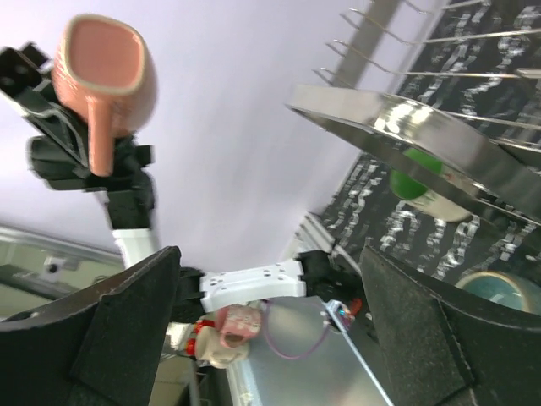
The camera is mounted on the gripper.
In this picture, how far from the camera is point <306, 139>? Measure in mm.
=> 872
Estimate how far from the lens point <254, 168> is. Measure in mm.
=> 867
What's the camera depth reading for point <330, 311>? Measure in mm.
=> 755
